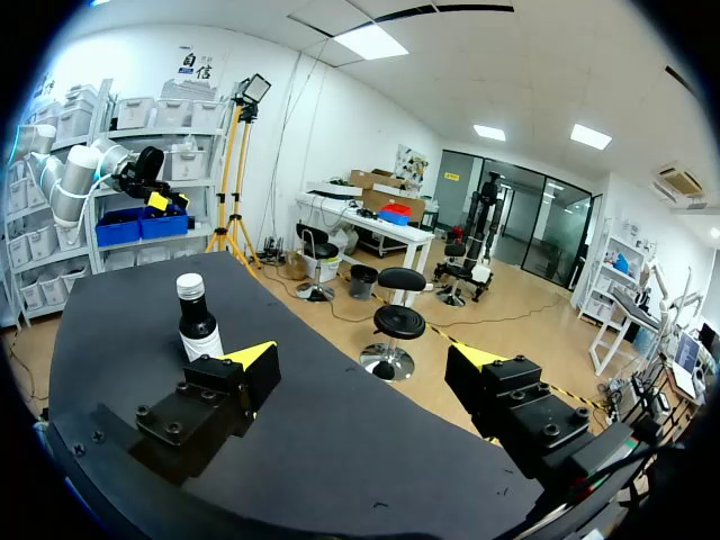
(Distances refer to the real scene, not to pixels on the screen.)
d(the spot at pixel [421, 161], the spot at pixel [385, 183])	165 centimeters.
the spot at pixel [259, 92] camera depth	127 centimeters.
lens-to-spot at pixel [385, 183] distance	330 centimeters.
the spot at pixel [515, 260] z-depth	447 centimeters.
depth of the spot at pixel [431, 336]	188 centimeters.
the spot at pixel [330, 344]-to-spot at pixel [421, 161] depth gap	389 centimeters.
